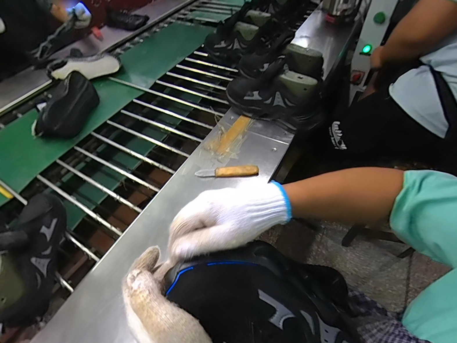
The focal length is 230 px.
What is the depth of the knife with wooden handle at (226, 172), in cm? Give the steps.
Edge pixels: (194, 174), (259, 170)
True size ≈ 17.0 cm
Size in the image = √((259 − 194)² + (174 − 170)²) = 65 px
Depth = focal length × true size ÷ size in the image = 230 × 17.0 ÷ 65 = 60.2 cm
